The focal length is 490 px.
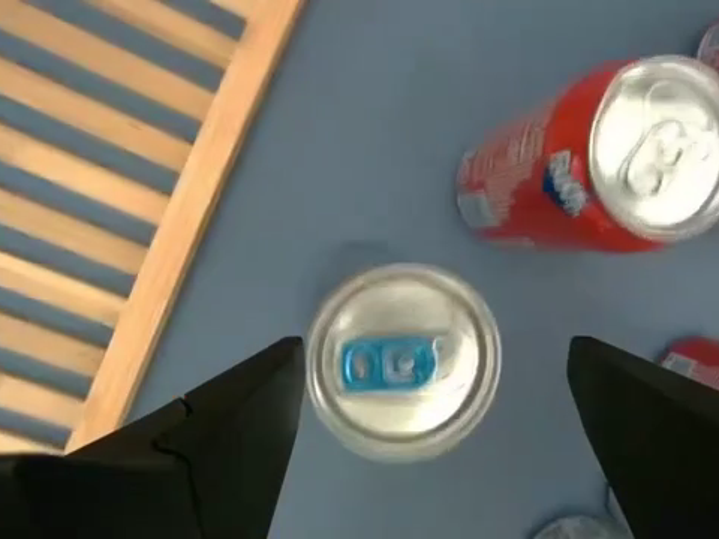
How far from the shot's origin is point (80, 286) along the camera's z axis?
0.261 m

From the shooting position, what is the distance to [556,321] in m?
0.308

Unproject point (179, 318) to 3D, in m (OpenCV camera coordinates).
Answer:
(-0.098, 0.027, 0.272)

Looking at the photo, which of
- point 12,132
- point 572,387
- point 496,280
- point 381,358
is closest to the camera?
point 572,387

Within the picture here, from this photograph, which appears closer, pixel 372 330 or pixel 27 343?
pixel 372 330

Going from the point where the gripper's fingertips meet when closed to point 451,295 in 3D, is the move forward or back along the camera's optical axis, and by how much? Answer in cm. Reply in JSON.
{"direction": "forward", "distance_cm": 4.6}

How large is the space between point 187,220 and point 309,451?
14.7cm

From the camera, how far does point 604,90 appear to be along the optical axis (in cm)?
14.8

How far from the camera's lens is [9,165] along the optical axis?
25.1 centimetres

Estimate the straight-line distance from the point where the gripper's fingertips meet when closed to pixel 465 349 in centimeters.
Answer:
5.0

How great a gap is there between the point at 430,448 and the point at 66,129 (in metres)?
0.235

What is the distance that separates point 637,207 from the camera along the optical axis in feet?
0.506

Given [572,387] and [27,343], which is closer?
[572,387]

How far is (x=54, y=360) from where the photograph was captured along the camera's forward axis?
0.857 ft

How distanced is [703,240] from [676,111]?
0.737ft

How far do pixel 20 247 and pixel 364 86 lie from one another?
0.658 feet

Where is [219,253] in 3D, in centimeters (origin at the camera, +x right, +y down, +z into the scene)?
(-7.7, -0.9, 27.4)

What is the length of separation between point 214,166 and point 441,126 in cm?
13.2

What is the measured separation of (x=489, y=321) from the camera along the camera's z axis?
0.156 metres

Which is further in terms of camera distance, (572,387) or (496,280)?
(496,280)

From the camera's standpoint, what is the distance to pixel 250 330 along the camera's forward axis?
278mm

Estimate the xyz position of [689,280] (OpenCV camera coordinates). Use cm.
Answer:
(23.2, 0.8, 32.3)

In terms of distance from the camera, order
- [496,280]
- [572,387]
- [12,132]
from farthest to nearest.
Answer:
[496,280], [12,132], [572,387]

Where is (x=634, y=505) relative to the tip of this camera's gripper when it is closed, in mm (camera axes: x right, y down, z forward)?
(30, 21, -28)

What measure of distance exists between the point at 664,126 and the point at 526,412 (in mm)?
210

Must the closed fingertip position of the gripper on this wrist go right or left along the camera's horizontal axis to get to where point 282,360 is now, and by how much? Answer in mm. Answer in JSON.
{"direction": "left", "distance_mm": 32}

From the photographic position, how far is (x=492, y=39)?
0.958 ft
